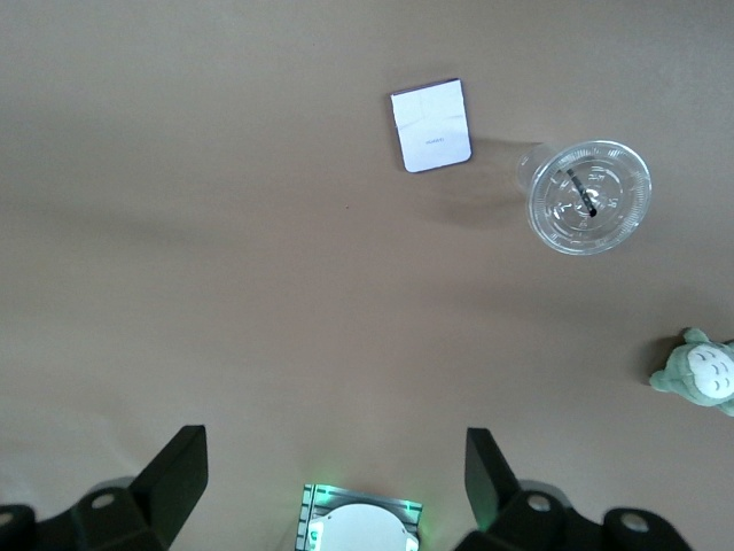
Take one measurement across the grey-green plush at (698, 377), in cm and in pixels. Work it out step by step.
Real size ≈ 7.7 cm
Opposite edges: (690, 401), (711, 341)
Size in the image = sqrt((711 - 690)^2 + (401 - 341)^2) = 64 px
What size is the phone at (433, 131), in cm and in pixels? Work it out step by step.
Real size ≈ 8.5 cm
Opposite edges: (424, 88), (442, 166)
Size in the image = sqrt((442 - 424)^2 + (166 - 88)^2) = 80 px
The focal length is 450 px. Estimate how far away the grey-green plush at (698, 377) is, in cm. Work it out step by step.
Distance = focal length * real size / size in the image = 450 * 7.7 / 64 = 54.1 cm
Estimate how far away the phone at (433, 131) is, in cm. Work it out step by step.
Distance = focal length * real size / size in the image = 450 * 8.5 / 80 = 47.8 cm
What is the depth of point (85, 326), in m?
0.63
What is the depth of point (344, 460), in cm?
69.5
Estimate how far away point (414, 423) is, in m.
0.66
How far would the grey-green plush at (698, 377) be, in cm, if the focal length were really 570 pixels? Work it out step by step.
Distance = focal length * real size / size in the image = 570 * 7.7 / 64 = 68.6 cm
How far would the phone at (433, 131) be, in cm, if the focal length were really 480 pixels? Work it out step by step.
Distance = focal length * real size / size in the image = 480 * 8.5 / 80 = 51.0 cm
